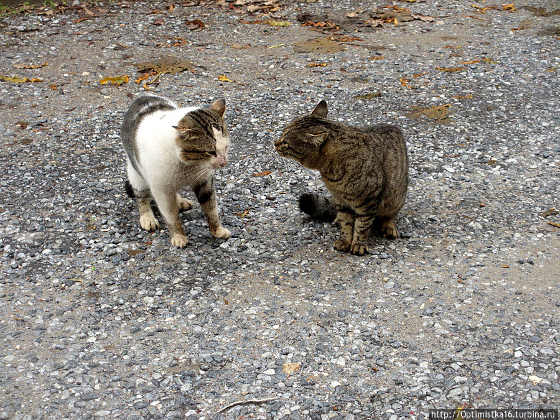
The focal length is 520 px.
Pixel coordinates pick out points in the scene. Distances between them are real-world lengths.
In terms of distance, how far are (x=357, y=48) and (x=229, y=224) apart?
4686 millimetres

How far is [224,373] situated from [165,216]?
172 cm

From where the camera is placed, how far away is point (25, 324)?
3791 mm

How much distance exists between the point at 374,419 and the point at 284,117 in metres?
4.47

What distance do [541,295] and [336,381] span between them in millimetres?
1724

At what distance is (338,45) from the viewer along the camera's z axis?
27.8 ft

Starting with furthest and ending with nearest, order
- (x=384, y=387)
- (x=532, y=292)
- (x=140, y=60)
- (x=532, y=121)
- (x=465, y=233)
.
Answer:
(x=140, y=60), (x=532, y=121), (x=465, y=233), (x=532, y=292), (x=384, y=387)

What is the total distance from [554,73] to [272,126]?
421 cm

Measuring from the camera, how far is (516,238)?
451 centimetres

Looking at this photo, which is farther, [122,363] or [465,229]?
[465,229]

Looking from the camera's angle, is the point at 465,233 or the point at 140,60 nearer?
the point at 465,233

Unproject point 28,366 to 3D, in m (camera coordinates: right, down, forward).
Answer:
(-1.66, 1.03, 3.41)

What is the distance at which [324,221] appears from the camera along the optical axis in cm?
504

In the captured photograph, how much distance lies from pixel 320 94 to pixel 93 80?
3.41 m

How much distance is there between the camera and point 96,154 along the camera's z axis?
6.20 metres

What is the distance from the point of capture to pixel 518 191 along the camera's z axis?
203 inches

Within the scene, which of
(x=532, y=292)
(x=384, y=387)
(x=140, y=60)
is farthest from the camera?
(x=140, y=60)

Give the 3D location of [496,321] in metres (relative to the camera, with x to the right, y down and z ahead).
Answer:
(1.52, 0.78, 3.63)

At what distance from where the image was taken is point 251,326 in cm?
378

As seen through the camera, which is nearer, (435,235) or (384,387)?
(384,387)

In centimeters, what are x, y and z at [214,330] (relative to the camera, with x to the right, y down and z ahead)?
(-48, 87, 376)

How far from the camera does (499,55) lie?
7961 mm

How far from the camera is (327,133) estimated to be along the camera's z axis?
4.19m
